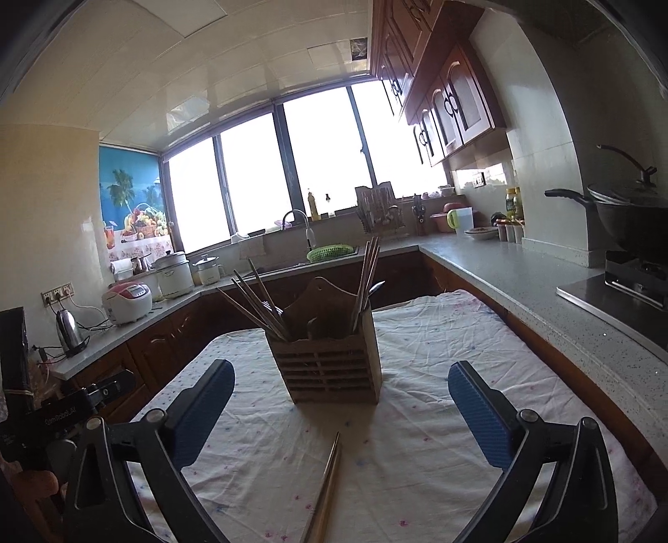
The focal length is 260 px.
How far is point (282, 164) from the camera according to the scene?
1.957 metres

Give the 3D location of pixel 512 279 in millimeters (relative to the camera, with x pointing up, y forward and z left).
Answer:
(15, 493, -399)

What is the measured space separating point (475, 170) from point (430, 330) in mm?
1382

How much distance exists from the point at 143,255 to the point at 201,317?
3.073 ft

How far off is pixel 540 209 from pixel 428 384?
0.669m

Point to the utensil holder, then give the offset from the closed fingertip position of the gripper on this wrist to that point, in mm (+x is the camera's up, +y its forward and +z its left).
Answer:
(332, 368), offset (-73, 201, 10)

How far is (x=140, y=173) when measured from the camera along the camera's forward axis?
1.676 meters

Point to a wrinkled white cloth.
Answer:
(439,355)

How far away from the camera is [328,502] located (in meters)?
0.186

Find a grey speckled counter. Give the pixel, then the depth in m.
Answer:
(522, 284), 0.448 m

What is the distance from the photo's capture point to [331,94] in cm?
175.4

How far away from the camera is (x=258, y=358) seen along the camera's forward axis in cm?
54.4

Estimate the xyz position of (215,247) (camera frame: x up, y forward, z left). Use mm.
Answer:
(336, 2059, 1089)

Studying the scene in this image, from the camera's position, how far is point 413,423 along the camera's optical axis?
0.275m

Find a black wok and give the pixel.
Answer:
(626, 217)

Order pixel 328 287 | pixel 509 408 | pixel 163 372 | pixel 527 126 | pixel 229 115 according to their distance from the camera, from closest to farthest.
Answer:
pixel 509 408 < pixel 328 287 < pixel 527 126 < pixel 163 372 < pixel 229 115

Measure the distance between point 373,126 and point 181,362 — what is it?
2.167 metres

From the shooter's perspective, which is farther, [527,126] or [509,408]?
[527,126]

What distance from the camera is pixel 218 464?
0.250 metres

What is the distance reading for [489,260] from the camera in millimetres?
673

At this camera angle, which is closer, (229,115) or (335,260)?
(335,260)
